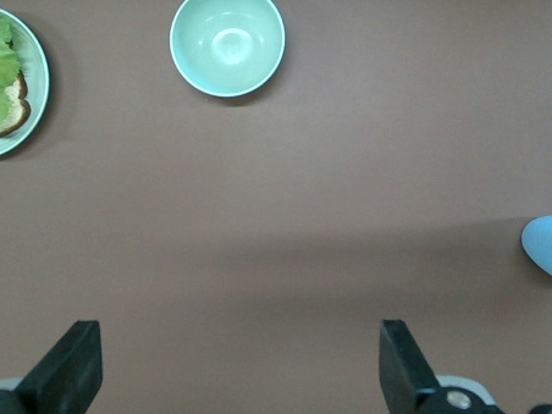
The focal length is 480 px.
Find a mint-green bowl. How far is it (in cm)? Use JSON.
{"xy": [227, 37], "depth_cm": 59.0}
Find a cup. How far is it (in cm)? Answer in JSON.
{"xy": [542, 235], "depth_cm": 53.2}
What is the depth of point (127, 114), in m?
0.613
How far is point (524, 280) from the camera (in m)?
0.586
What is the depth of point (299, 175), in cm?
60.1
